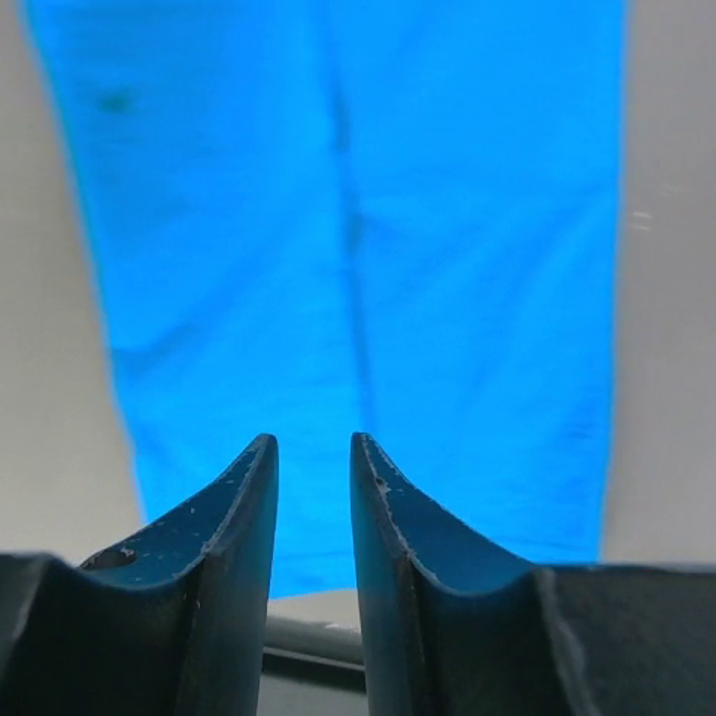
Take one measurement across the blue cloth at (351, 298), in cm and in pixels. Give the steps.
Physical size: about 23.0 cm
Endpoints: (100, 298), (612, 298)
Size in pixels = 612 - 100 = 512 px
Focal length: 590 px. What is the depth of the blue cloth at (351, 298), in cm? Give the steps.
Depth = focal length * physical size / size in pixels = 590 * 23.0 / 512 = 26.5 cm
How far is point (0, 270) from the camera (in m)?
0.26
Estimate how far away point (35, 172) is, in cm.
25.0
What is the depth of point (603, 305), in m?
0.26
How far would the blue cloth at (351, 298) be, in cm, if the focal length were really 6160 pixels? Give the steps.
Depth = focal length * physical size / size in pixels = 6160 * 23.0 / 512 = 276.7 cm
